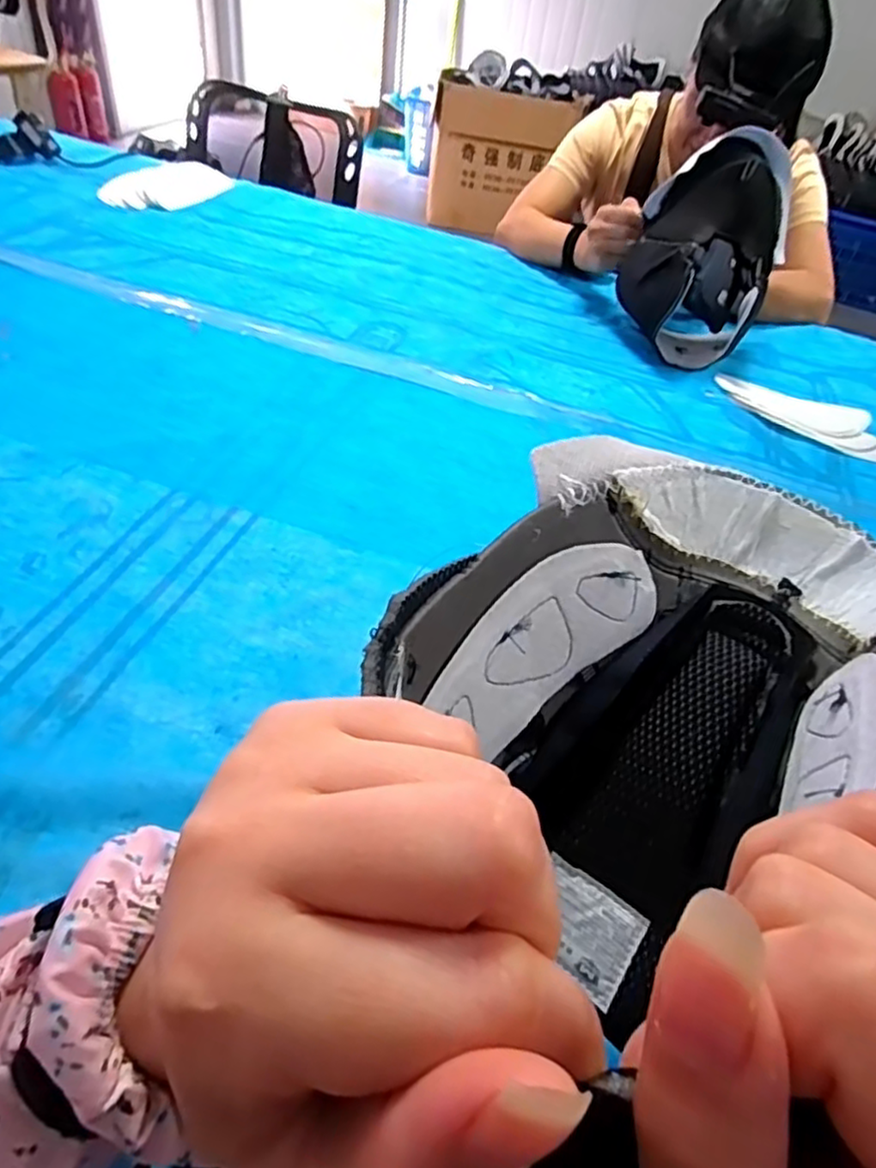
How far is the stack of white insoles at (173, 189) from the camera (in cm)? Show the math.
Edges: (97, 190), (234, 184)
Actual span ~ 21.9 cm
Span in the image = sqrt((234 - 97)**2 + (190 - 184)**2) = 137 px
Focal length ~ 680 px
Depth = focal length * actual span / span in the image = 680 * 21.9 / 137 = 108.7 cm
